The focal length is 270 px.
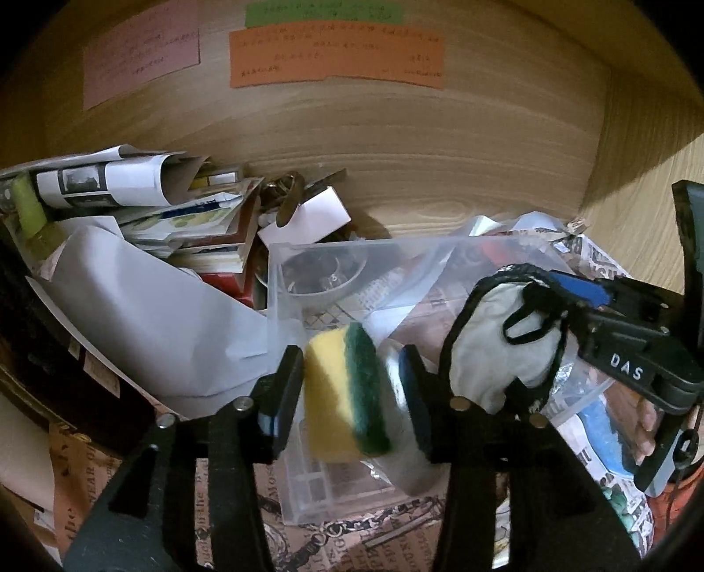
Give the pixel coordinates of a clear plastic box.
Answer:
[291, 273]

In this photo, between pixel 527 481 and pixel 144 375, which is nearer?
pixel 527 481

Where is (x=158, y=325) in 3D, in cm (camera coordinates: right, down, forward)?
(-12.7, 2.7, 14.3)

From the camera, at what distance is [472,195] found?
0.307m

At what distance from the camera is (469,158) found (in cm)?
27.2

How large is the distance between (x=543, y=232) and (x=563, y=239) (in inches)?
2.13

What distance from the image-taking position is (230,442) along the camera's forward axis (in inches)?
2.34

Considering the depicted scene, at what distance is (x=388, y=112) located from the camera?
22.7 centimetres

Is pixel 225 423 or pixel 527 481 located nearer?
pixel 527 481

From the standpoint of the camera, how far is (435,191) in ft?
0.972

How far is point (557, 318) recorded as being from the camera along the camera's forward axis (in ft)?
0.467

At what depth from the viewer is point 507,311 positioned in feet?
0.534

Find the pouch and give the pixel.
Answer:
(492,348)

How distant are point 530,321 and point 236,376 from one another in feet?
0.715

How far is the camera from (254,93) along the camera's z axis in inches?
7.51

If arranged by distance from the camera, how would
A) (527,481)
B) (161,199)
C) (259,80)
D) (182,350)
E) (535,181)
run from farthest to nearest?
(535,181) > (259,80) > (182,350) > (161,199) > (527,481)

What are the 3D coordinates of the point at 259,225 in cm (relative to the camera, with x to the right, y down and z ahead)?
(-7.7, -4.9, 21.6)

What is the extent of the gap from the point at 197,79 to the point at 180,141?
65mm

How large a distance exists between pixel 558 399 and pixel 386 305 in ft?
0.615
